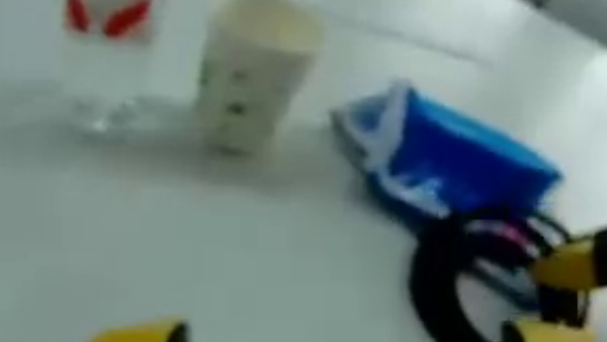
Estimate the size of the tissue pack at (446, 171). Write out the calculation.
Actual span ~ 15.1 cm
Endpoints: (334, 114), (529, 214)
Span in pixels = sqrt((529 - 334)**2 + (214 - 114)**2) = 219 px
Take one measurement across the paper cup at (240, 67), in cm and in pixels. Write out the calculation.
Actual span ~ 5.3 cm
Endpoints: (206, 50), (294, 94)
Span in pixels = sqrt((294 - 206)**2 + (94 - 50)**2) = 98 px
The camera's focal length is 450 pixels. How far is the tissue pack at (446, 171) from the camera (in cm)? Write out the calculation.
Depth = focal length * actual span / span in pixels = 450 * 15.1 / 219 = 31.0 cm
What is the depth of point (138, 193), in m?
0.209
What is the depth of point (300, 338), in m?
0.186
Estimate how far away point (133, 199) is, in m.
0.205
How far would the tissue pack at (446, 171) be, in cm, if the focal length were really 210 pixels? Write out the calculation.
Depth = focal length * actual span / span in pixels = 210 * 15.1 / 219 = 14.5 cm
